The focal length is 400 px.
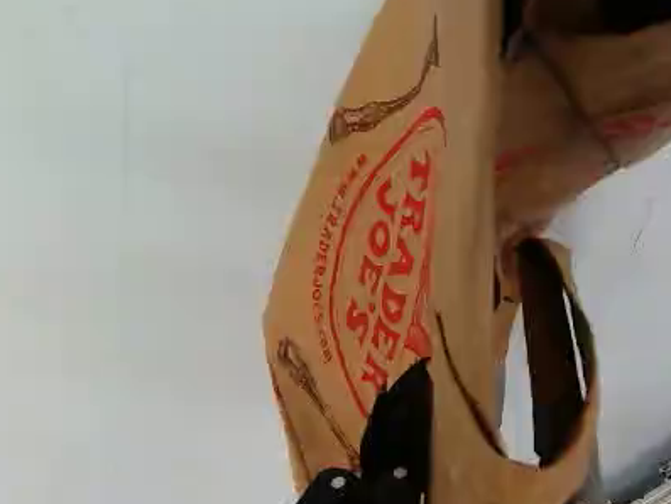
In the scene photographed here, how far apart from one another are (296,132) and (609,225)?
306mm

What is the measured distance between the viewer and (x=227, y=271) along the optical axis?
1.587 ft

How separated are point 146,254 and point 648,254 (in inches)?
20.79

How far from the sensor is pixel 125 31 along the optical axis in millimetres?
416

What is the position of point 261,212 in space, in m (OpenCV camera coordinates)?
(-0.071, -0.037, 0.445)

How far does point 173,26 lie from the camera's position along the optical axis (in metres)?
0.40

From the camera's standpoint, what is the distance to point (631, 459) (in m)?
0.44

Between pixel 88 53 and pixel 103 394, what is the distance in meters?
0.42

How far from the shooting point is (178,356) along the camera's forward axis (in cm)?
55.1

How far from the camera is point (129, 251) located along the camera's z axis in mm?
506

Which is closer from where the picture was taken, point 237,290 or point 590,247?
point 590,247

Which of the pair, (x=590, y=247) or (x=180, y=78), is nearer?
(x=590, y=247)

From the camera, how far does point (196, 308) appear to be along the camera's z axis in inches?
20.22

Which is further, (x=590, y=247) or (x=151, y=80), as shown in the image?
(x=151, y=80)

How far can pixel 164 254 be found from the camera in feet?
1.63

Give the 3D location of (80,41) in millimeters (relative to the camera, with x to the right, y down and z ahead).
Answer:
(-213, -177, 430)

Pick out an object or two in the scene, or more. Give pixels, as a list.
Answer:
- bag (382, 213)

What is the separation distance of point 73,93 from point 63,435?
0.50 meters
